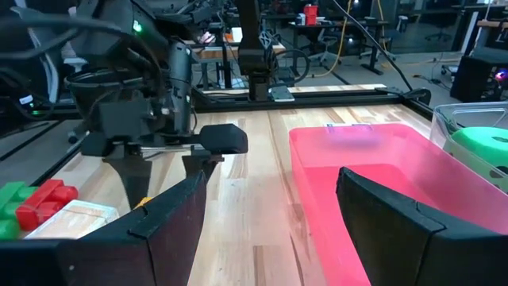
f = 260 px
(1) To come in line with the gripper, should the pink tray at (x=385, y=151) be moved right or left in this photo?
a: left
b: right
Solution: a
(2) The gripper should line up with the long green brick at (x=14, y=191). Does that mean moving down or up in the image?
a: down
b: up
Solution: a
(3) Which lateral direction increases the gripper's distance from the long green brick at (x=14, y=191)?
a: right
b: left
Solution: a
